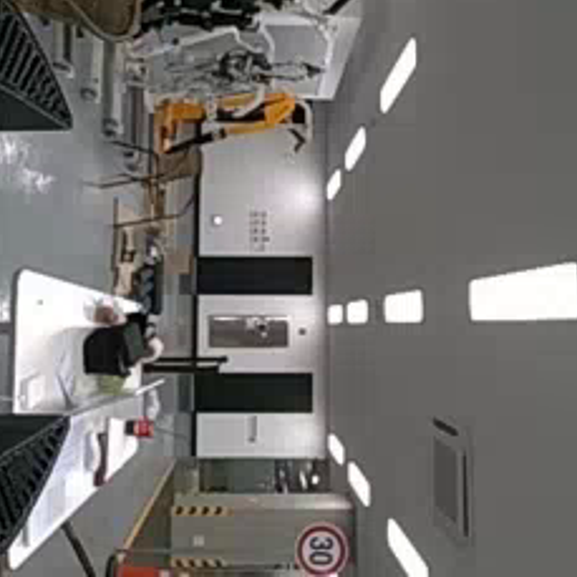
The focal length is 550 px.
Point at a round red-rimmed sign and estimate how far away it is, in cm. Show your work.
Position in the image: (321, 540)
Edge pixels: (298, 550), (348, 550)
Span in pixels = 348 - 298 = 50 px
Actual span ≈ 45.1 cm
Depth = focal length × actual span / span in pixels = 550 × 45.1 / 50 = 496.1 cm
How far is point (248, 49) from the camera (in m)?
4.006
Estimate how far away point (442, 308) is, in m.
4.290
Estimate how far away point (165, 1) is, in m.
2.970
